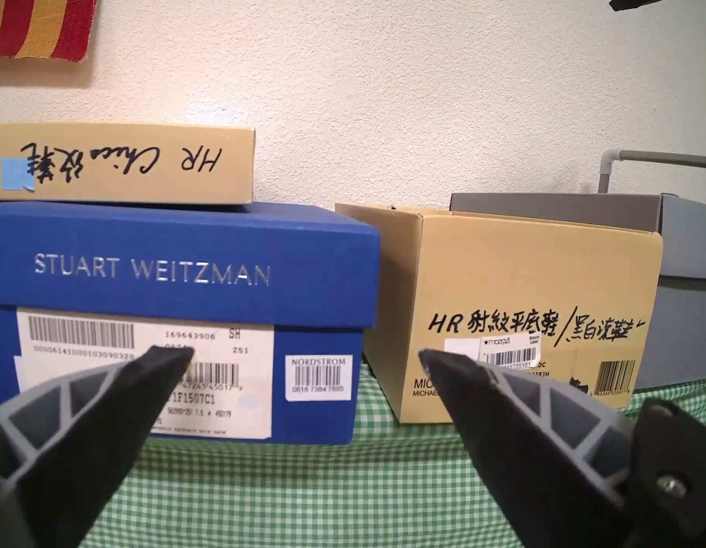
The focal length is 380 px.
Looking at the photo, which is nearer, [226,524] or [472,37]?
[226,524]

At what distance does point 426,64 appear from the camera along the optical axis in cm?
45.8

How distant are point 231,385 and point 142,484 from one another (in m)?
0.10

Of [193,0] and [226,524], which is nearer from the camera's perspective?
[226,524]

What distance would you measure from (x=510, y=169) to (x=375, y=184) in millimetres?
191

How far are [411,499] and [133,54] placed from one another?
526 millimetres

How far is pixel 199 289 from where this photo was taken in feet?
0.45

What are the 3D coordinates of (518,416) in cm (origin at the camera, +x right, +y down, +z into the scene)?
(3.4, 2.9, 7.6)

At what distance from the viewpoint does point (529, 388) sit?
8.4 centimetres

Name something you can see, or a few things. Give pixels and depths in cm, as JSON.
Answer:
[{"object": "table", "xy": [296, 490], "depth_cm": 20.0}, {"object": "upturned lid", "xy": [113, 162], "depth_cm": 16.4}]

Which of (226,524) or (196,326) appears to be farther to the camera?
(226,524)

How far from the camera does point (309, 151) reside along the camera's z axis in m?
0.46

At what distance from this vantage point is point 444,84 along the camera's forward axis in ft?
1.54

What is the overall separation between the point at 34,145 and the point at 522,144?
0.54 m

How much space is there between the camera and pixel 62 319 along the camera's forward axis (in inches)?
5.04

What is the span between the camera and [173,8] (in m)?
0.38

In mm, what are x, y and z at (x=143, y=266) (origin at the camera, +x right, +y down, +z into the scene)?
(-77, -2, 130)

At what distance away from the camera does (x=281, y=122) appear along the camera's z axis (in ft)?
1.46
